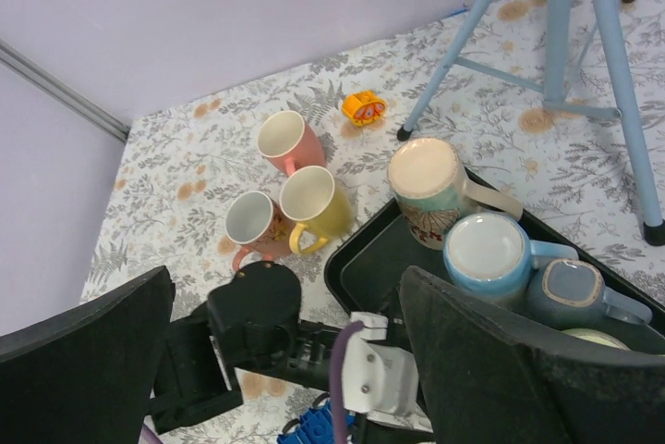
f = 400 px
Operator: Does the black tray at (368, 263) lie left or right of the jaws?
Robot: right
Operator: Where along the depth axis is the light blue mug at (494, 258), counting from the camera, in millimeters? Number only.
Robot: 395
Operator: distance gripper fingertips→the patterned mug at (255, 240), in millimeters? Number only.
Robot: 390
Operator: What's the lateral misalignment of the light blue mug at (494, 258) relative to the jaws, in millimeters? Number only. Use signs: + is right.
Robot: 206
